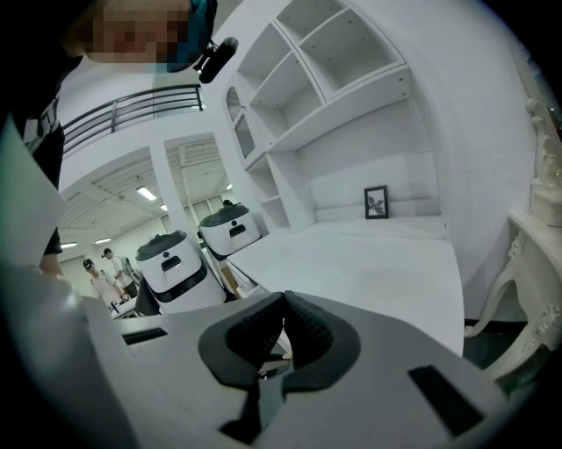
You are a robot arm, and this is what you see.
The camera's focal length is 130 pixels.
Between pixel (404,170) and pixel (363,209), the one closer to the camera is pixel (404,170).
Measured in 3D, the distance from pixel (277,170) to pixel (404,170) is 26 in.
The distance between the lens and pixel (277,170) is 29 in.
